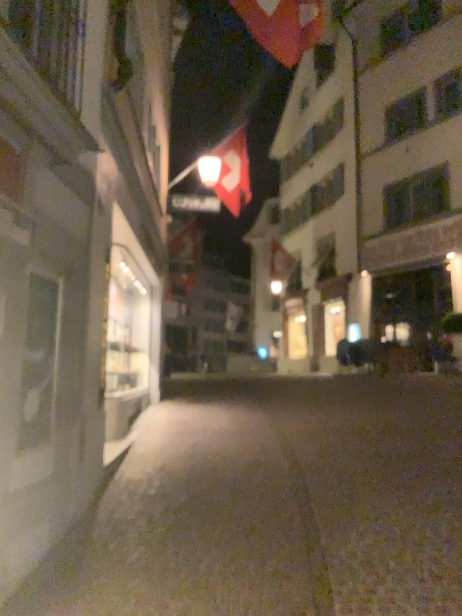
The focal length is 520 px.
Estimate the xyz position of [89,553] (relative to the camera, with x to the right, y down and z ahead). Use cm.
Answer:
(-90, 161, 332)

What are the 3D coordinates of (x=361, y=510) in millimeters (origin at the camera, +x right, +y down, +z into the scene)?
(1041, 1660, 4148)

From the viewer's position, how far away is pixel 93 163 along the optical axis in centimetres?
393

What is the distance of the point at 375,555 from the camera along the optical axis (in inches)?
133

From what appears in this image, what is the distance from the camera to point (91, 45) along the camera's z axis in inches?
148

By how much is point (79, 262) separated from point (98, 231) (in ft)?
1.58

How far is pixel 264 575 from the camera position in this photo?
3160 mm

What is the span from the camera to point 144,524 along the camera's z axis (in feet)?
12.4

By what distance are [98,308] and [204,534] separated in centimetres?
191

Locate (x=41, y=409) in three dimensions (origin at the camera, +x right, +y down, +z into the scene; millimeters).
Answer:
(-1159, 660, 3197)

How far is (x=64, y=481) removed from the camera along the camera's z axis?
11.7ft

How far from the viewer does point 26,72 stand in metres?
2.49

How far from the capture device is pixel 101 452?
14.5 feet

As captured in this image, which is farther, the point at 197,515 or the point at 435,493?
the point at 435,493

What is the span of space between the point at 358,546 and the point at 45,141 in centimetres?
322

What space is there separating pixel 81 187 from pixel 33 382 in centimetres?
148

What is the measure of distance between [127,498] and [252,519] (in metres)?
1.07

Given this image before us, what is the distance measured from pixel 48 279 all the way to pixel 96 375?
1251 millimetres

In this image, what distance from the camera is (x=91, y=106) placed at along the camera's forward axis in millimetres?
3801
